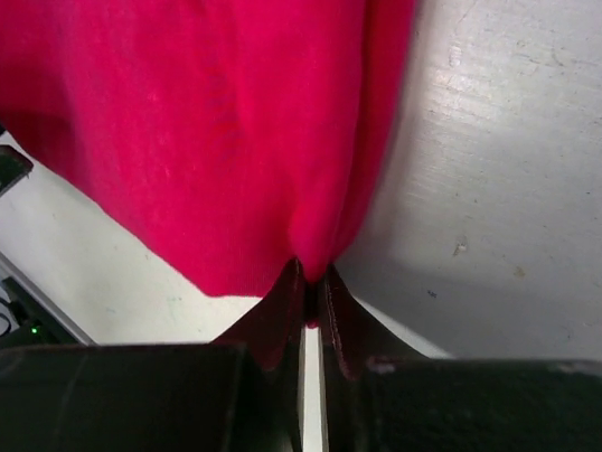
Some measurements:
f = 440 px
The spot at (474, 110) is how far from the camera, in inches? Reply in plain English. Seen from the camera, the spot at (474, 110) lies at a depth of 3.7 in.
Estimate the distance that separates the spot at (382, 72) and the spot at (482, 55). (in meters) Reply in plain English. The distance from the spot at (382, 72) to the spot at (482, 55) is 0.023 m.
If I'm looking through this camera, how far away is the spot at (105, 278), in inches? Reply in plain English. From where the picture was taken, the spot at (105, 278) is about 12.2 in away.
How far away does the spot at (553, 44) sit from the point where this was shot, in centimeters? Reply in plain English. Seen from the camera, the spot at (553, 44) lies at a depth of 8.0 cm.
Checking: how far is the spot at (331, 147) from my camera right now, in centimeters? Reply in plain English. Along the camera's viewing axis, the spot at (331, 147) is 11.3 cm out.
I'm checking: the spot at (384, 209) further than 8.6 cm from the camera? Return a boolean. true
